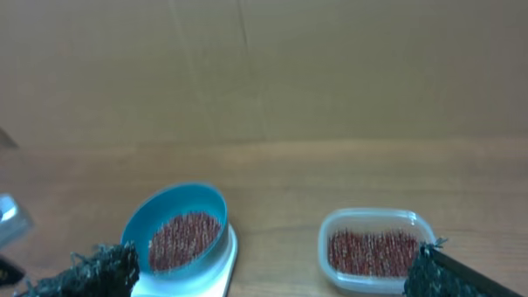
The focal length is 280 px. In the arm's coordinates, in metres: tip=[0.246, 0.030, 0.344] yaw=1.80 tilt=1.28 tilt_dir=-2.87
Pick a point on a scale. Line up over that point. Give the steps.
Scale: at (193, 296)
Going straight down, the gripper lands: below the image
Gap right in the image ≈ -0.174 m
Gap up in the image ≈ 0.129 m
Image right, in the arm's axes = (cos(yaw), sin(yaw)) = (cos(1.80), sin(1.80)) = (-0.227, 0.974)
Image up, in the arm's axes = (-sin(yaw), cos(yaw)) = (-0.974, -0.227)
Move = gap right * image right + gap up * image up = -0.174 * (-0.227, 0.974) + 0.129 * (-0.974, -0.227) = (-0.086, -0.199) m
Target = tip + move = (0.246, 0.030) + (-0.086, -0.199) = (0.160, -0.169) m
Distance to move = sqrt((-0.086)^2 + (-0.199)^2) = 0.217 m
Lined up already (within 0.02 m)? 0.217 >= 0.02, so no
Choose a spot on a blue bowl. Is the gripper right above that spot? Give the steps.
Blue bowl: at (183, 199)
Going straight down, the gripper lands: below the image
Gap right in the image ≈ -0.210 m
Gap up in the image ≈ 0.279 m
Image right, in the arm's axes = (cos(yaw), sin(yaw)) = (cos(1.80), sin(1.80)) = (-0.227, 0.974)
Image up, in the arm's axes = (-sin(yaw), cos(yaw)) = (-0.974, -0.227)
Move = gap right * image right + gap up * image up = -0.210 * (-0.227, 0.974) + 0.279 * (-0.974, -0.227) = (-0.224, -0.268) m
Target = tip + move = (0.246, 0.030) + (-0.224, -0.268) = (0.022, -0.238) m
Distance to move = sqrt((-0.224)^2 + (-0.268)^2) = 0.349 m
Lined up (within 0.02 m)? 0.349 >= 0.02, so no
